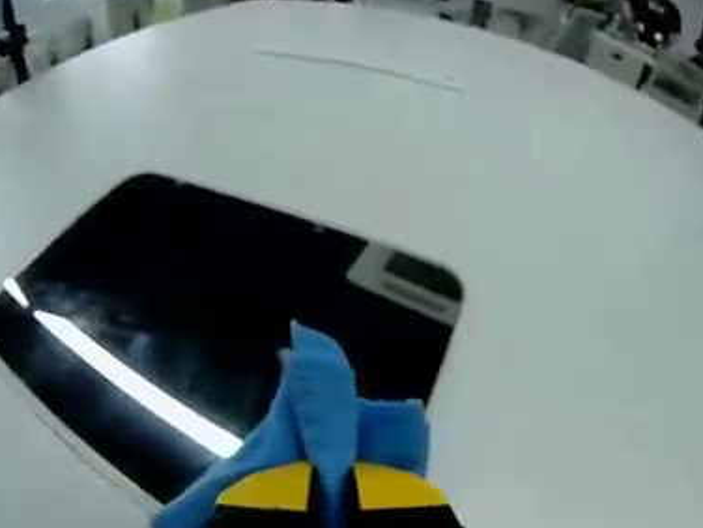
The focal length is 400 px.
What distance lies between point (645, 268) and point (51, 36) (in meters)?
5.624

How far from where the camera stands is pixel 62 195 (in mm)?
237

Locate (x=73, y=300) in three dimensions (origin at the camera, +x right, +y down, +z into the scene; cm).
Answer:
(-14.1, 1.7, 16.5)

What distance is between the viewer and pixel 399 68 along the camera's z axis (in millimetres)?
468

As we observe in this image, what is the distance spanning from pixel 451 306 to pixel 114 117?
37.1 cm

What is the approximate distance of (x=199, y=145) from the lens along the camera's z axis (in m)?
0.289

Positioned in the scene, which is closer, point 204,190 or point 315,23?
point 204,190

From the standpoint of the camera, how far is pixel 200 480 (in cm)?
10.9

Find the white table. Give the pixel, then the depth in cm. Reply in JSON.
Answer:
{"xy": [589, 261], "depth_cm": 23.0}

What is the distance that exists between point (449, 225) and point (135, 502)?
0.219 metres

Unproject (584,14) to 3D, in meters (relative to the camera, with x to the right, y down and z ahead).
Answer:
(0.933, -0.980, 1.117)

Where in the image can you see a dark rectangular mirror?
(215, 326)

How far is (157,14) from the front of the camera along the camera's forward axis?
3078 mm

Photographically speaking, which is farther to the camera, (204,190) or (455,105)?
(455,105)

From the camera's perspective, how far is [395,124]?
0.336 m

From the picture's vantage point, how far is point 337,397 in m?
0.120

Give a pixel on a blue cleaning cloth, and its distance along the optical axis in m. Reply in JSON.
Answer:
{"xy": [318, 410], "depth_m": 0.117}

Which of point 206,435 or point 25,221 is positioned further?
point 25,221

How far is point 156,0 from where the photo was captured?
117.36 inches

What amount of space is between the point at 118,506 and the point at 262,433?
0.217ft
